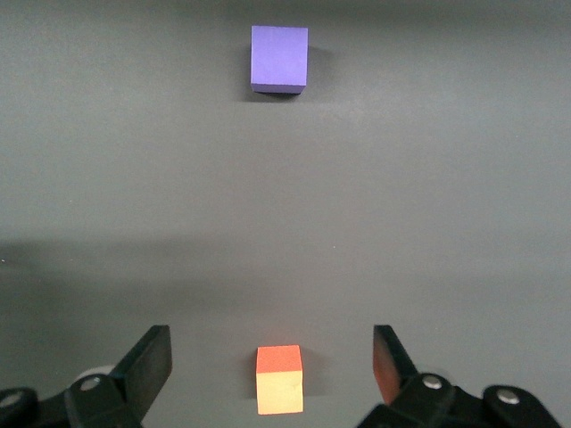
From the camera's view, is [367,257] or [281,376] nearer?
[281,376]

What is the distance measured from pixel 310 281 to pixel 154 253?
21.9 cm

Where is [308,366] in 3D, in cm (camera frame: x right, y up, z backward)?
(3.0, -22.5, -51.3)

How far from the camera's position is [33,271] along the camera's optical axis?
46.6 centimetres

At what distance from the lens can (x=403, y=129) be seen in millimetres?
456

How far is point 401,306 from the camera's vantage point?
502mm

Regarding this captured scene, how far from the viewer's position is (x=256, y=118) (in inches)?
17.46

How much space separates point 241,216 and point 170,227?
9.6 cm

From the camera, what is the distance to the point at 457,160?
46.7 centimetres

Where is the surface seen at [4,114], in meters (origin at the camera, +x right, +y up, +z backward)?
(-0.354, 0.126, -0.427)

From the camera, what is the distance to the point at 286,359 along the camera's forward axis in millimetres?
473

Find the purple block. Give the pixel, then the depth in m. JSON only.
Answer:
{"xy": [279, 58], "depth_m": 0.377}

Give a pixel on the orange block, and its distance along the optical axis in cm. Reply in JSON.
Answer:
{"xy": [279, 381], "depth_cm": 44.8}

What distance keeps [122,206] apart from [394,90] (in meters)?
0.388

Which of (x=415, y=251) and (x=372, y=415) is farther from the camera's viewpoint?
(x=415, y=251)

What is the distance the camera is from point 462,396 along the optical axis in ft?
0.346

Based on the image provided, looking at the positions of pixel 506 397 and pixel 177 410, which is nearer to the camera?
pixel 506 397

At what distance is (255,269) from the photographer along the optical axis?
1.577 ft

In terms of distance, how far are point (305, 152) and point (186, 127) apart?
0.511ft
